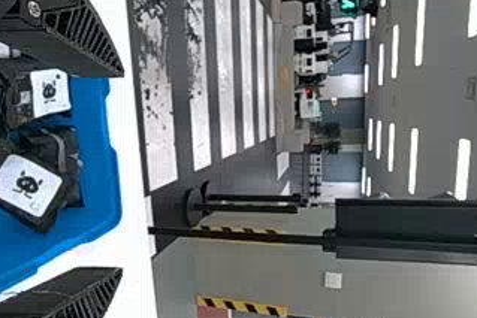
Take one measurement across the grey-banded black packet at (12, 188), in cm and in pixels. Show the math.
Physical span: about 6.7 cm
Opposite edges: (2, 208), (30, 157)
Apparent span = sqrt((30 - 2)^2 + (208 - 157)^2) = 58 px
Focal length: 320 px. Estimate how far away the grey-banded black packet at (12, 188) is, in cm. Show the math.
Distance = focal length * physical span / apparent span = 320 * 6.7 / 58 = 37.0 cm
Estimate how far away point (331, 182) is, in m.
13.443
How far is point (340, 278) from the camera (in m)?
2.469
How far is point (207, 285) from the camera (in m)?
2.819
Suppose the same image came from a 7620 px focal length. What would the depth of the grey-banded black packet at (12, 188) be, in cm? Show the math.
Distance = focal length * physical span / apparent span = 7620 * 6.7 / 58 = 880.2 cm
